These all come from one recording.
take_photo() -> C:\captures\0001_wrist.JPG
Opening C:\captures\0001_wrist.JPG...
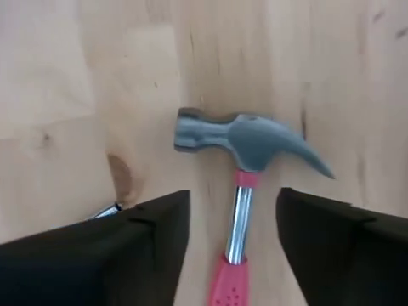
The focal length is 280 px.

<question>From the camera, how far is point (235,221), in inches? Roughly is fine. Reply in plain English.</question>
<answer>Point (235,221) sits 5 in from the camera.</answer>
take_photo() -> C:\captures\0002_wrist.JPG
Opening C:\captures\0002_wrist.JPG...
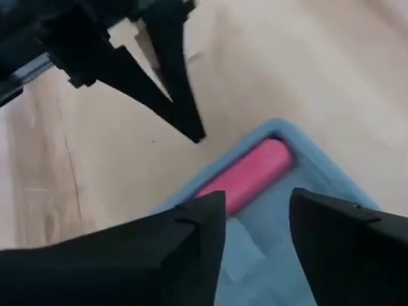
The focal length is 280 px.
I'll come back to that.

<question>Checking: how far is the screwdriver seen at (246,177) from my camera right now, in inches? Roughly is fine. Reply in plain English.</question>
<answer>The camera is separated from the screwdriver seen at (246,177) by 7 in.</answer>
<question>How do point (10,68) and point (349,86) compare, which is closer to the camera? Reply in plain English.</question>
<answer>Out of point (10,68) and point (349,86), closest to the camera is point (10,68).</answer>
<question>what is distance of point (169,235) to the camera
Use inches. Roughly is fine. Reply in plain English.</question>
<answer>Point (169,235) has a depth from the camera of 2 in.</answer>
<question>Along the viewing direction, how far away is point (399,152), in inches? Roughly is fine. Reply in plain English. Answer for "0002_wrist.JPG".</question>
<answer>The distance from the camera to point (399,152) is 6 in.</answer>
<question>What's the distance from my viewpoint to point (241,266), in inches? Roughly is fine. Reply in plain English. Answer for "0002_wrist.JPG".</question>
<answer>The camera depth at point (241,266) is 6 in.</answer>
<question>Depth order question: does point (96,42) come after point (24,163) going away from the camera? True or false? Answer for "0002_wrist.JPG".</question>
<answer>False</answer>
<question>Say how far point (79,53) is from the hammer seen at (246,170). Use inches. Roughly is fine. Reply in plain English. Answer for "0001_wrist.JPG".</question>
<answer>Going straight from point (79,53) to the hammer seen at (246,170) covers 4 in.</answer>
